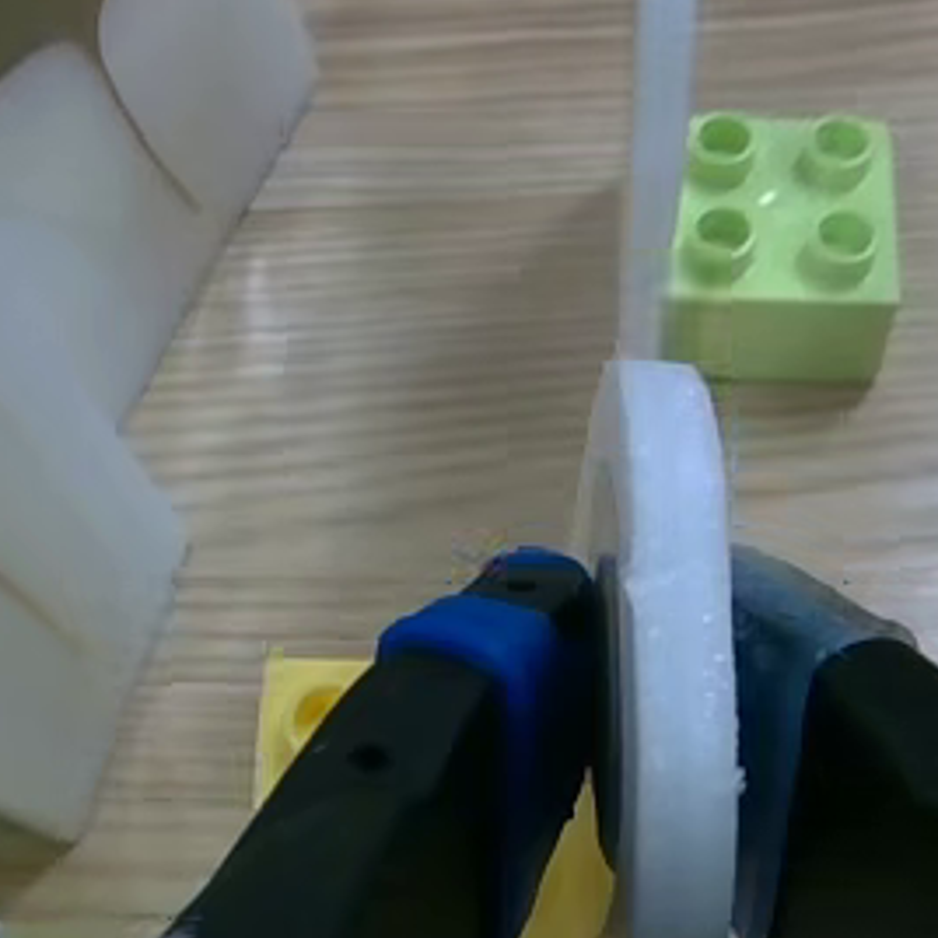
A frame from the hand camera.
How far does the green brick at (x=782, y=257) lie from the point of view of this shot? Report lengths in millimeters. Estimated at 183 mm.
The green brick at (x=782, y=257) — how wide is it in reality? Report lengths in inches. 1.2 in or so.
